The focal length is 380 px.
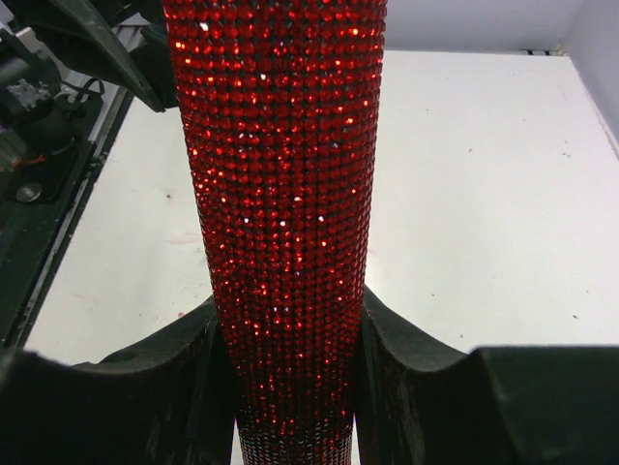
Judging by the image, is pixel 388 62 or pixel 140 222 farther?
pixel 388 62

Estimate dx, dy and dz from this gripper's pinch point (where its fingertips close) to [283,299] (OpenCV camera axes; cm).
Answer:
(0.0, -0.6, -7.2)

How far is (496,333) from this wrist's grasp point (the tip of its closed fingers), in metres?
0.33

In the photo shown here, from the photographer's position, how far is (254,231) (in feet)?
0.23

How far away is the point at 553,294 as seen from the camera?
41.4cm

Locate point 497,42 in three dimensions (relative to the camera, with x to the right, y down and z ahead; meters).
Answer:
(0.332, -0.344, 0.672)

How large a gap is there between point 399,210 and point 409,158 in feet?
0.29

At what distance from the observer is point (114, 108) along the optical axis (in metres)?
0.57

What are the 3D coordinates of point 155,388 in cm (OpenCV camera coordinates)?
(-2.4, 2.3, 5.7)

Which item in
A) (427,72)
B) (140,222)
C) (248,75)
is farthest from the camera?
(427,72)

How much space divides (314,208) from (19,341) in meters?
0.46

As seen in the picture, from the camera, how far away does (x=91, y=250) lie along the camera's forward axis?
0.45 m

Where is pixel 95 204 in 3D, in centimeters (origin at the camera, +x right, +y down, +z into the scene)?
(-27.6, -3.8, 47.9)

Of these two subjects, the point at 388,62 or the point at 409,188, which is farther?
the point at 388,62

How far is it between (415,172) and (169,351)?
46.7 centimetres

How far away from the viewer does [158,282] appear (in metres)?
0.42

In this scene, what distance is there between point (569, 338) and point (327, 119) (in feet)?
1.43

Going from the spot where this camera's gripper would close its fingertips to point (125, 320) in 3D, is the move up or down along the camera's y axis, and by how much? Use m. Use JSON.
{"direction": "down", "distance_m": 0.071}

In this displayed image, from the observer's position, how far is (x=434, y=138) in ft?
1.75

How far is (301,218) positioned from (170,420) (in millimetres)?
41

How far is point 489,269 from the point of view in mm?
430

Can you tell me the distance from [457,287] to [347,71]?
398mm

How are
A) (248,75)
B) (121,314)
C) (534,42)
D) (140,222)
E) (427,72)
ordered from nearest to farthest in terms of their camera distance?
(248,75) < (121,314) < (140,222) < (427,72) < (534,42)

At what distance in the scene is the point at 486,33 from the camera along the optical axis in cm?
65.9

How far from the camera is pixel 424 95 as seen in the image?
1.903ft

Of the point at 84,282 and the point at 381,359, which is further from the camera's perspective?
the point at 84,282

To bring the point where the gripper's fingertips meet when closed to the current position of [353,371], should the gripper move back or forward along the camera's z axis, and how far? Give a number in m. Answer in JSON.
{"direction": "back", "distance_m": 0.051}
